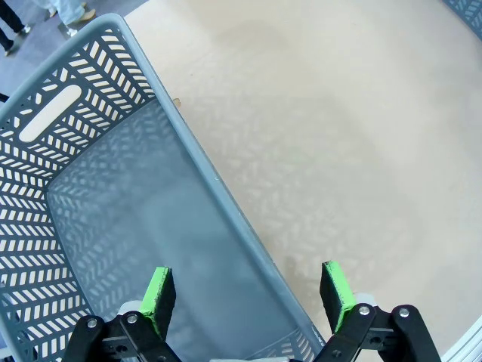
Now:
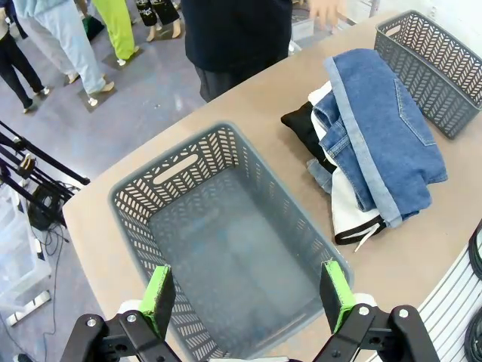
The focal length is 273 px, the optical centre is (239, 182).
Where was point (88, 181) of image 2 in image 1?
hidden
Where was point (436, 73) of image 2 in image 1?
out of view
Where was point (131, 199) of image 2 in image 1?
[2, 168]
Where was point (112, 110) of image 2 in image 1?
hidden
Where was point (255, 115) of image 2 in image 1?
[209, 13]
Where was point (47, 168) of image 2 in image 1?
hidden
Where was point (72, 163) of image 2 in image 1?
hidden
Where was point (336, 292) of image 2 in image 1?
on the gripper
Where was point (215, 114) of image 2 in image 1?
[149, 18]
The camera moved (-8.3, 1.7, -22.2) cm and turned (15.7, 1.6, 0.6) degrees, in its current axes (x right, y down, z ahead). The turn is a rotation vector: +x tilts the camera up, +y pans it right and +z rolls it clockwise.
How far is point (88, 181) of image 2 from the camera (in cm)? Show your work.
In image 1: hidden, so can't triangulate
Depth ≈ 149.6 cm
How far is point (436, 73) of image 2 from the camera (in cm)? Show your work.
In image 1: out of view, so can't triangulate
Depth ≈ 41.8 cm
